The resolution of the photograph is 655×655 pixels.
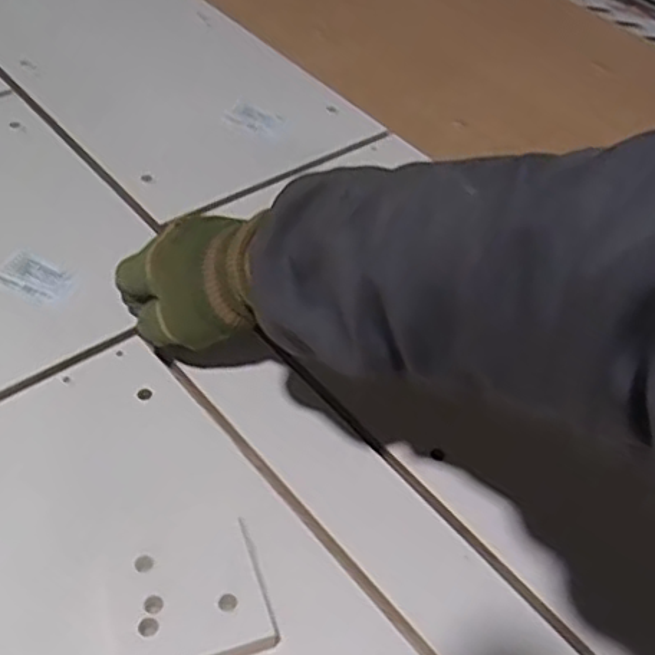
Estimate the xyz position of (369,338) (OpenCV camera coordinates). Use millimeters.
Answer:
(22, 5, 410)

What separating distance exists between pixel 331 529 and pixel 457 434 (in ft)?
0.341

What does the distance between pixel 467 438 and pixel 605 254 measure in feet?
0.900

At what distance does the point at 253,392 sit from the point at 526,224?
292mm

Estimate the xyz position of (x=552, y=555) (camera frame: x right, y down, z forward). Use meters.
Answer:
(0.137, 0.139, 0.492)

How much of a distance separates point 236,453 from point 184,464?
33mm

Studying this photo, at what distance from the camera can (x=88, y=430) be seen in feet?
1.706

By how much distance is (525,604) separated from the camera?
470 millimetres

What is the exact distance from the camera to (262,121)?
0.795 m

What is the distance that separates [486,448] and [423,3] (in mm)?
705

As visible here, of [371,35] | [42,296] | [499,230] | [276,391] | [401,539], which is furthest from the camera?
[371,35]

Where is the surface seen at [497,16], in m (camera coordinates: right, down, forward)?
(0.218, -0.398, 1.028)

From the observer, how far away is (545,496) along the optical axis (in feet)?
1.668

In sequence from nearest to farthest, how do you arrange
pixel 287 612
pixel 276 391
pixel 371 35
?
pixel 287 612 < pixel 276 391 < pixel 371 35

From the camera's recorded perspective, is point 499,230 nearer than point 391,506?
Yes

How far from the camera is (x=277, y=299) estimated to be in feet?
1.420

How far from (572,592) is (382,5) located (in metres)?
0.795

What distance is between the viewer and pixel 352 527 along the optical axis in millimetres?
491

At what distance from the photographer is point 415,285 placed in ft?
1.184

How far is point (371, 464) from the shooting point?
520 millimetres

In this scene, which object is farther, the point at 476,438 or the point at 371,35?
the point at 371,35

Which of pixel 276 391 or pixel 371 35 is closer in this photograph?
pixel 276 391

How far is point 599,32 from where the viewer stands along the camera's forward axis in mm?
1064
